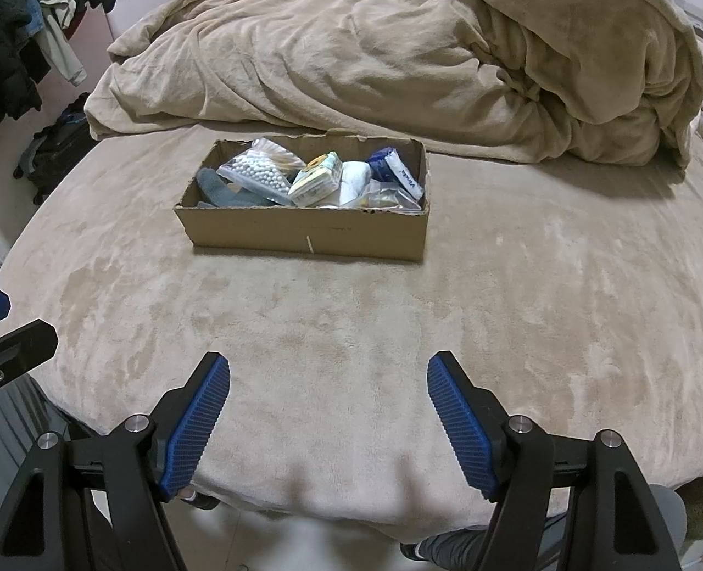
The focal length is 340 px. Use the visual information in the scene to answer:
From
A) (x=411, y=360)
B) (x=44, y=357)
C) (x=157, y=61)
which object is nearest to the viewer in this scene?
(x=44, y=357)

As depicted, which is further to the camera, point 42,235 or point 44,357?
point 42,235

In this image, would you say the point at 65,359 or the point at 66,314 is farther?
the point at 66,314

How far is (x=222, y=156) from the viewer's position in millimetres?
380

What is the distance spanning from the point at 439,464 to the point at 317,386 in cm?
11.9

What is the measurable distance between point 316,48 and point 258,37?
112 mm

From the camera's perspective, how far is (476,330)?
0.949ft

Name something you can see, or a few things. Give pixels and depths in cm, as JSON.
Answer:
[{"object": "blue box", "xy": [396, 169], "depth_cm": 30.1}, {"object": "heaped duvet", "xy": [388, 49], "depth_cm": 36.4}, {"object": "cardboard box", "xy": [305, 235], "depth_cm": 31.6}]

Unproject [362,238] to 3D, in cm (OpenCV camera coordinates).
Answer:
(1.1, -4.4, 31.0)

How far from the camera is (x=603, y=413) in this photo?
23.4 centimetres

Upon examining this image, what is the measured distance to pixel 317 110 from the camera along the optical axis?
43.6cm

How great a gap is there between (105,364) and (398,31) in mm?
537

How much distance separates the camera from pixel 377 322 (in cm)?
29.9

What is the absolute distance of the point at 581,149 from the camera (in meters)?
0.425

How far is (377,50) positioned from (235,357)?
41.3cm

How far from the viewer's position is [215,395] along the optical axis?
94mm

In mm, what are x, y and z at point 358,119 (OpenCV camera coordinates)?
(13, -236, 442)

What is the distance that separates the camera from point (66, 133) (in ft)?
3.215
